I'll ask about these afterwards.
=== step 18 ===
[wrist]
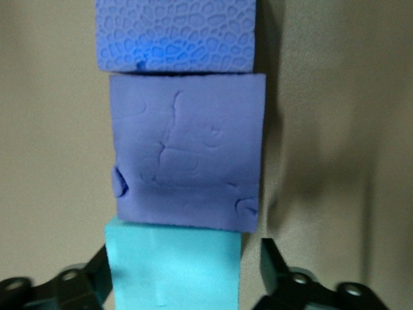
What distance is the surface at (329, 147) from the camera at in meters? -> 0.146
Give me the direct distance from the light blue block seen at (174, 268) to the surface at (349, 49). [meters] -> 0.141
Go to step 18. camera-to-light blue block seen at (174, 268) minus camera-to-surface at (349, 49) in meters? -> -0.022
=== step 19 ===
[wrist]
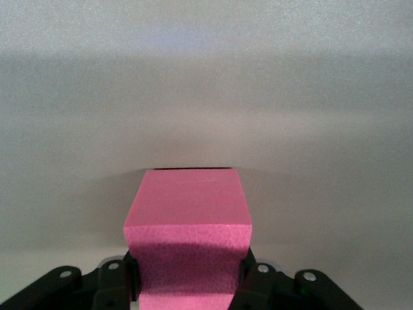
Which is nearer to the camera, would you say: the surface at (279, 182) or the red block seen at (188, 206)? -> red block seen at (188, 206)
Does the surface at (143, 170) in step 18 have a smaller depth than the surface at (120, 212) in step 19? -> Yes.
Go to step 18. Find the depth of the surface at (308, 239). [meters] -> 0.161
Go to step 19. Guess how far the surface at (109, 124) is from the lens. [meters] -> 0.156
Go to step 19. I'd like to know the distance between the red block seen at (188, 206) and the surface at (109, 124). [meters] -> 0.075
